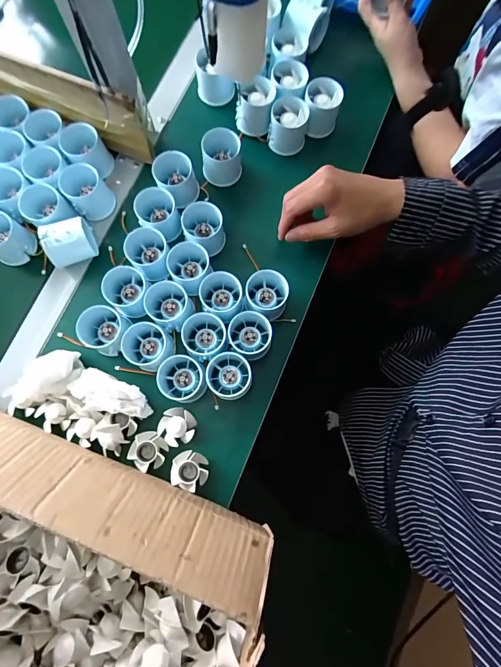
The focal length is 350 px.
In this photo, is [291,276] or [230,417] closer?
[230,417]

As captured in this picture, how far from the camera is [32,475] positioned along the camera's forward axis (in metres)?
0.333

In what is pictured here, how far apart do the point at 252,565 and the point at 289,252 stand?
0.399m

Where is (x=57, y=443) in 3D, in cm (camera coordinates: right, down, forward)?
(-20.9, 11.9, 37.8)

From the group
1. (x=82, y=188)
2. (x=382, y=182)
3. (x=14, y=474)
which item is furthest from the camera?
(x=82, y=188)

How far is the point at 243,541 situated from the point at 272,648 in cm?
98.5

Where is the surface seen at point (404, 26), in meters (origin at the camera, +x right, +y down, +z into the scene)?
(0.215, -0.429, 0.487)

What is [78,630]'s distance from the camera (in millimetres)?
334

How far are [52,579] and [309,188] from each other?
494 mm

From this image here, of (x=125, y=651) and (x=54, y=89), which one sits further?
(x=54, y=89)

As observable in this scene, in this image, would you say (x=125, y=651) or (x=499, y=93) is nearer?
(x=125, y=651)

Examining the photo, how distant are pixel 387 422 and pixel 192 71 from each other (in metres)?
0.623

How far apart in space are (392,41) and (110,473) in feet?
2.214

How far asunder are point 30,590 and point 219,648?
0.619ft

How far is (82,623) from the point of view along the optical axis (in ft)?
1.113

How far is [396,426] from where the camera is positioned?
0.524m

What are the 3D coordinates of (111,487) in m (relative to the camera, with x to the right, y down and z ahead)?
(-0.139, 0.155, 0.351)

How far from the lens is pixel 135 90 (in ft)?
1.528

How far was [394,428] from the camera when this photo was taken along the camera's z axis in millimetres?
524

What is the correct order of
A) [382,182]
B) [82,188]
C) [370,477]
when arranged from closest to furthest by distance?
[382,182], [82,188], [370,477]

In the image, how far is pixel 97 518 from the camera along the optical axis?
1.052 feet

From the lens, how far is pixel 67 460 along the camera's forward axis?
1.179ft

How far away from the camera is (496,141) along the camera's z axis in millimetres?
438
